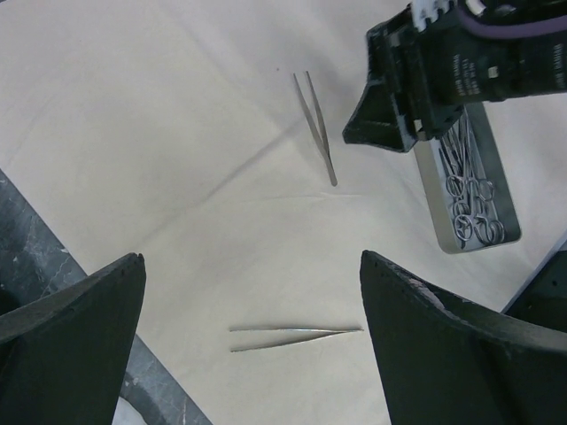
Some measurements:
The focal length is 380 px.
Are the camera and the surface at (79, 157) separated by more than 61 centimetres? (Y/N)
N.

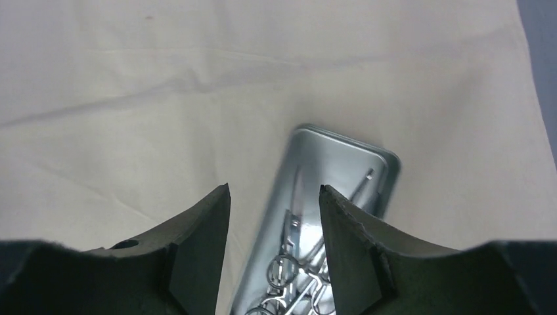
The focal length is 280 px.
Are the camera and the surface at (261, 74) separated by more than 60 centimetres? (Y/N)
N.

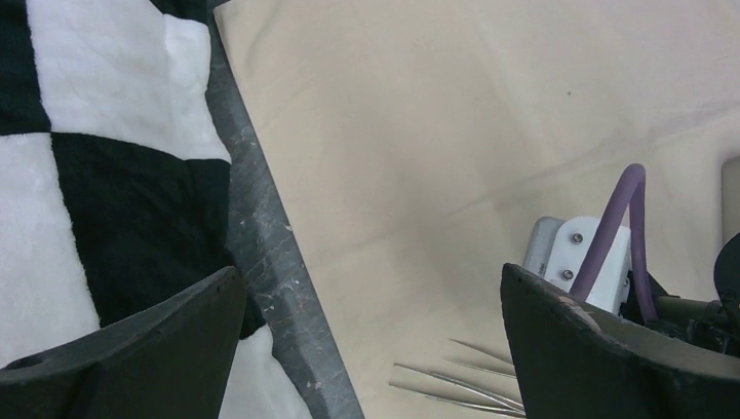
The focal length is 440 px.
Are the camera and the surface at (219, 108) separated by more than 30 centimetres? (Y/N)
Y.

